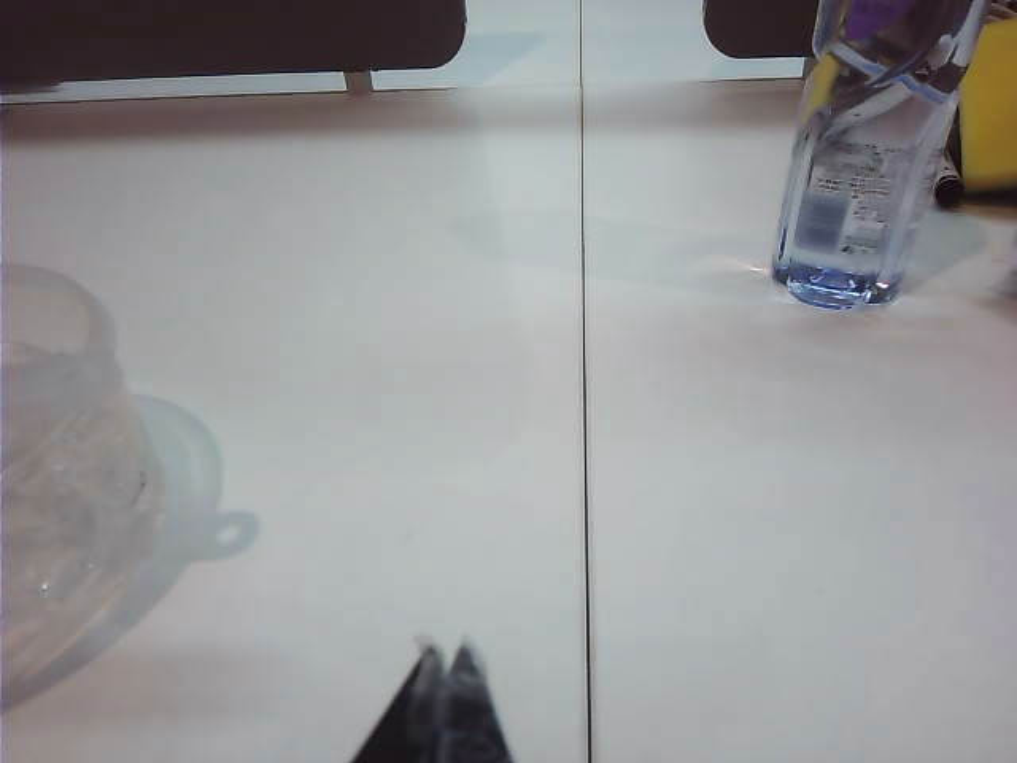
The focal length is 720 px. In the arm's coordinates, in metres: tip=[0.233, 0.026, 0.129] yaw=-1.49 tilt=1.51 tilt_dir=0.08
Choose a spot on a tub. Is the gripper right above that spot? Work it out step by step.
Tub: at (56, 479)
Spot straight below the gripper: below the image
Gap right in the image ≈ -0.137 m
Gap up in the image ≈ 0.104 m
Image right, in the arm's axes = (cos(yaw), sin(yaw)) = (cos(-1.49), sin(-1.49)) = (0.081, -0.997)
Image up, in the arm's axes = (-sin(yaw), cos(yaw)) = (0.997, 0.081)
Move = gap right * image right + gap up * image up = -0.137 * (0.081, -0.997) + 0.104 * (0.997, 0.081) = (0.093, 0.145) m
New position = tip + move = (0.233, 0.026) + (0.093, 0.145) = (0.326, 0.171) m
Length of the move = sqrt(0.093^2 + 0.145^2) = 0.172 m
Lined up (within 0.02 m)? 0.172 >= 0.02, so no
